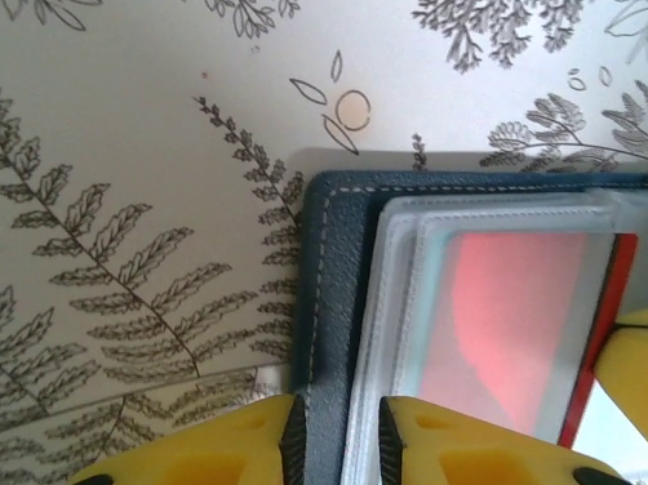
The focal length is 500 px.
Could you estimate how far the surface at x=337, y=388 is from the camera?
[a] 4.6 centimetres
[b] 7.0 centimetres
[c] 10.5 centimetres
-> c
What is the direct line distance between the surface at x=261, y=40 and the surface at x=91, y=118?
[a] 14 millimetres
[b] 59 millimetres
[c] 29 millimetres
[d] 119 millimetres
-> c
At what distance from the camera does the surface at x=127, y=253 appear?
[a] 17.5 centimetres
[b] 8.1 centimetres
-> b
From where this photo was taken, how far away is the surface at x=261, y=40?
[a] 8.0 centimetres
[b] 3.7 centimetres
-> a
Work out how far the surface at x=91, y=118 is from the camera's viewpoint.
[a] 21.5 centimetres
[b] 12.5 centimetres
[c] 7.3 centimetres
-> c
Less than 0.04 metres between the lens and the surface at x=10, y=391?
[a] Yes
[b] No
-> b
